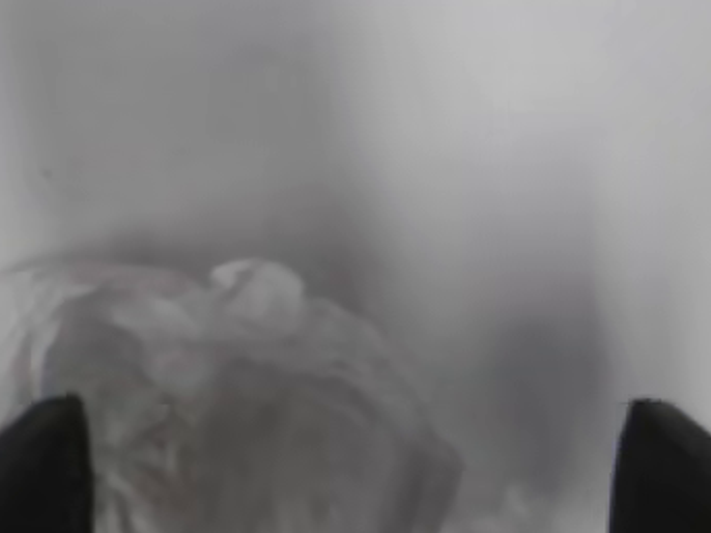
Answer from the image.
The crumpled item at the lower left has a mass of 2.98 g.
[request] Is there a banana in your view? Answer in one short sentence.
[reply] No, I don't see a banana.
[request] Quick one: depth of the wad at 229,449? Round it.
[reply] I'd say 15 centimeters.
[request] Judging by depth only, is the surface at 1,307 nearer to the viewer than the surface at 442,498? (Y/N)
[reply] Y.
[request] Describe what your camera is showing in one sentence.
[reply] A blurry close-up shows a crumpled, filmy greyish item at the lower left against a pale, shadowed surface, with dark gripper tips at the two bottom corners.
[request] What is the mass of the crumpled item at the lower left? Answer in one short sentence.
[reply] Its mass is 2.98 g.
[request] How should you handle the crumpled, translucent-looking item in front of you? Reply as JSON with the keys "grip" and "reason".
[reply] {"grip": "close gently on a bunched-up fold", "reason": "it looks thin and flimsy, so a hard pull could tear it"}
